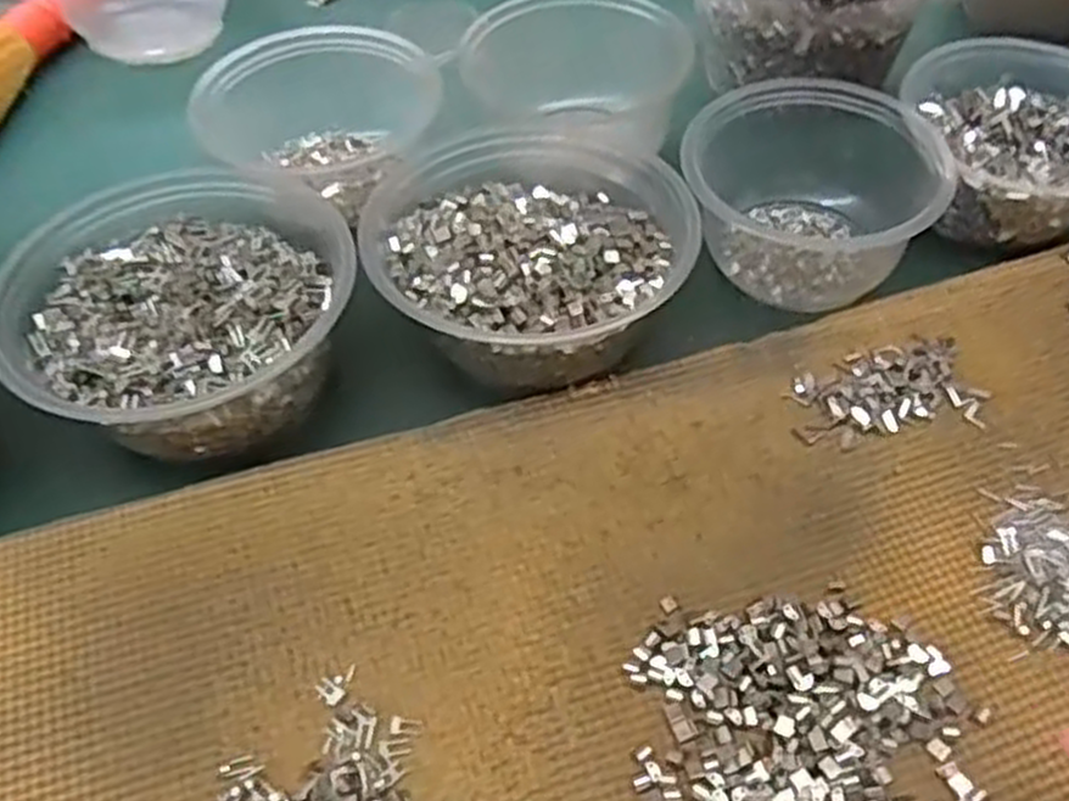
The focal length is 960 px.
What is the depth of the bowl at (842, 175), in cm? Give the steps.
Endpoints: (680, 169), (956, 169)
Actual span ≈ 12.8 cm
Apparent span = 956 - 680 = 276 px
Depth = focal length · actual span / apparent span = 960 · 12.8 / 276 = 44.5 cm
